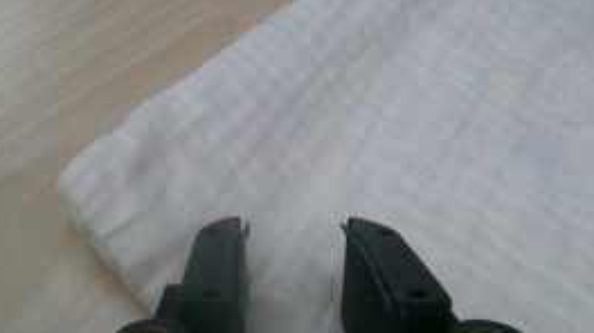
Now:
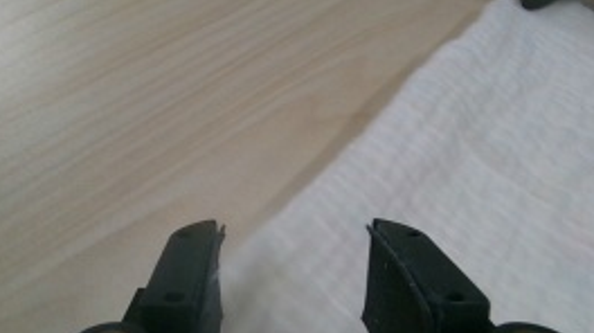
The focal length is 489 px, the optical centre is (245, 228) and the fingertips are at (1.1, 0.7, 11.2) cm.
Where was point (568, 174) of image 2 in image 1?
[541, 48]
